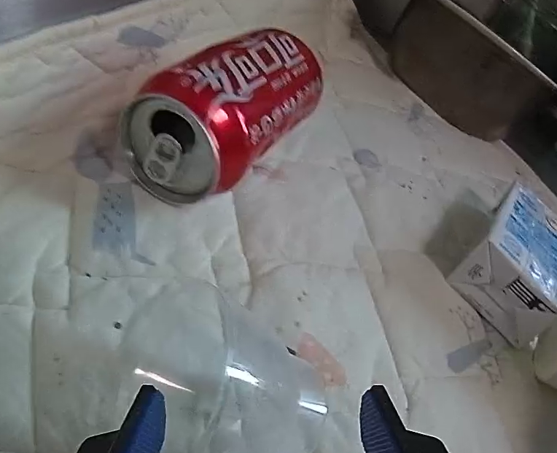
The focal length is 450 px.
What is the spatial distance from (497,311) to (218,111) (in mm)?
190

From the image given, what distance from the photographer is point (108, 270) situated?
17.9 centimetres

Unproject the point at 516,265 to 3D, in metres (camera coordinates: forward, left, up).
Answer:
(0.221, -0.130, -0.018)

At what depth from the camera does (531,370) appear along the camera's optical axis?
0.775ft

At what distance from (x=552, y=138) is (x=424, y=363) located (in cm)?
52.9

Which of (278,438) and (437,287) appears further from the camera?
(437,287)

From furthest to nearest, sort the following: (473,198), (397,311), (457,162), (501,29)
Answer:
(501,29) → (457,162) → (473,198) → (397,311)

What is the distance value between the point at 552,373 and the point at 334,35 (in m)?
0.369

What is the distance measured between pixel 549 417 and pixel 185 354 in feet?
0.708

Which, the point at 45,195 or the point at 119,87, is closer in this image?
the point at 45,195

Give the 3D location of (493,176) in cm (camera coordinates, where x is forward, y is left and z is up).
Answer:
(37.8, -19.6, 5.0)

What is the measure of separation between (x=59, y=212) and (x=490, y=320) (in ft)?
0.795

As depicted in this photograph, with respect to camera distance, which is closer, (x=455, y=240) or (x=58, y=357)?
(x=58, y=357)

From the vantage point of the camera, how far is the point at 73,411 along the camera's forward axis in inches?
5.37

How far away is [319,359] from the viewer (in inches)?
7.41

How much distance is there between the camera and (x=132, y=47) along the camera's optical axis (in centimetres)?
23.8

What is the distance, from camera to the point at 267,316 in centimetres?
19.4

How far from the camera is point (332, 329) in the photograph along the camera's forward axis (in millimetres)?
202

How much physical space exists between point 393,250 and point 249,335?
11.1 centimetres

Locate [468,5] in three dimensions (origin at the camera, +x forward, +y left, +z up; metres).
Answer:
(0.483, -0.238, 0.285)

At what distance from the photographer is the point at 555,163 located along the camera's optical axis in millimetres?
521

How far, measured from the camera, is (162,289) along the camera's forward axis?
0.182m

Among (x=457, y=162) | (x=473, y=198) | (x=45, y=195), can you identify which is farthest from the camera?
(x=457, y=162)
